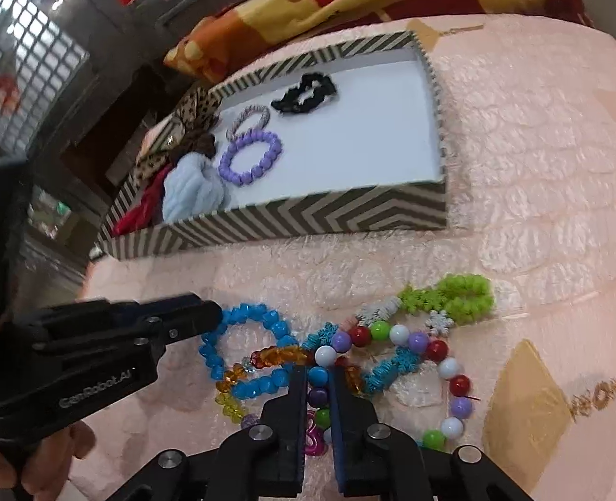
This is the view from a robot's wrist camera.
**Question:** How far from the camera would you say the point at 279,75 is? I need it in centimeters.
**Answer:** about 30 cm

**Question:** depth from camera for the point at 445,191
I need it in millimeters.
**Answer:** about 118 mm

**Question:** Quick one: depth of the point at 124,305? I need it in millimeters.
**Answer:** about 152 mm

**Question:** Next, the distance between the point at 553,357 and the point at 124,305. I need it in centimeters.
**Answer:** about 23 cm

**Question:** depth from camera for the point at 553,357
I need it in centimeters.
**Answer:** about 9 cm

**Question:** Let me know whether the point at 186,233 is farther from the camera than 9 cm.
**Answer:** yes

